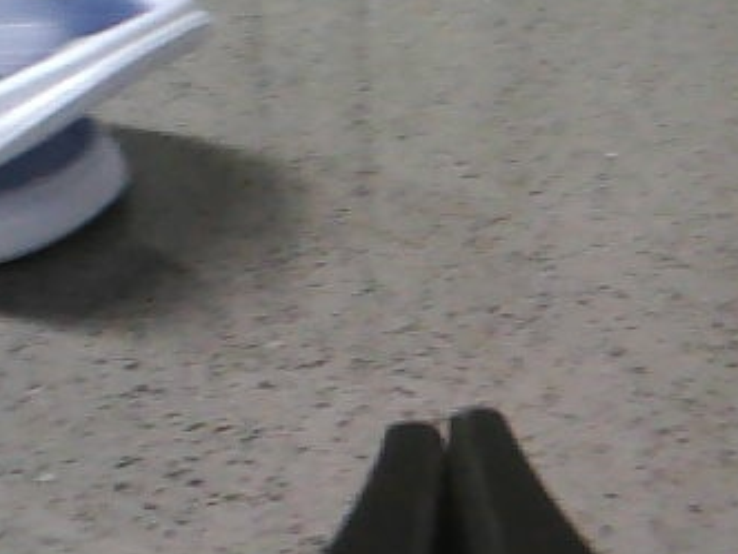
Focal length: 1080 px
**The surface at (1, 203) closer than 18 inches to the lens?**
yes

**how far away is the surface at (394, 530) from the camera in this shot**
approximately 3.6 inches

**What distance separates the surface at (710, 90) from the surface at (194, 403)?**
approximately 9.0 inches

